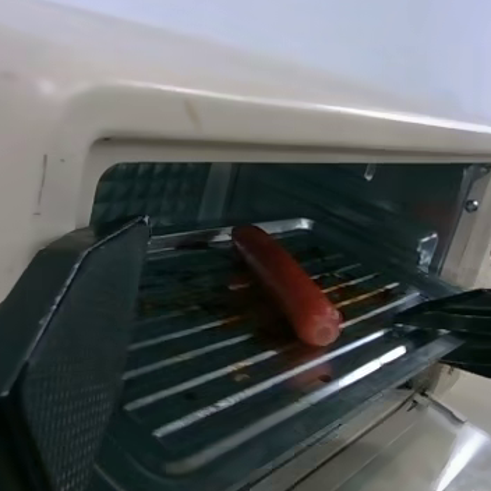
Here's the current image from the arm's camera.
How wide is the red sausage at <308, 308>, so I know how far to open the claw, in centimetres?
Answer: About 2.0 centimetres.
